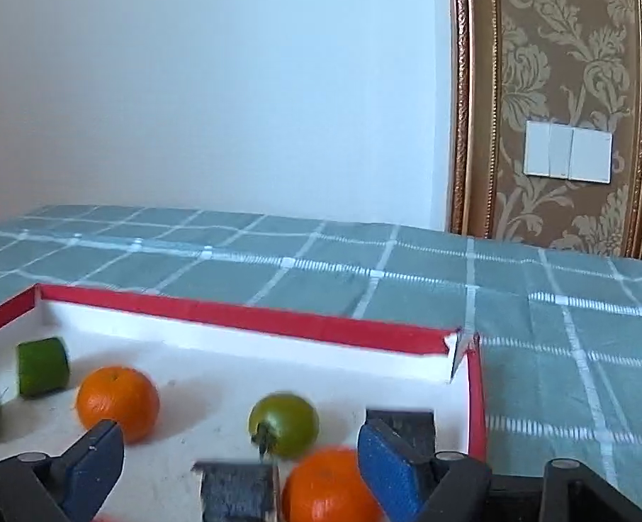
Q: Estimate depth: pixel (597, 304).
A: I'd say 44.6 centimetres.
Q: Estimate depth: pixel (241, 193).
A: I'd say 91.6 centimetres.
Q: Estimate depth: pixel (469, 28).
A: I'd say 74.1 centimetres.
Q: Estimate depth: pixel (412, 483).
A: I'd say 9.8 centimetres.
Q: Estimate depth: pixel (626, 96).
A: I'd say 78.1 centimetres.
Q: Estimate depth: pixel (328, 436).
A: I'd say 26.6 centimetres.
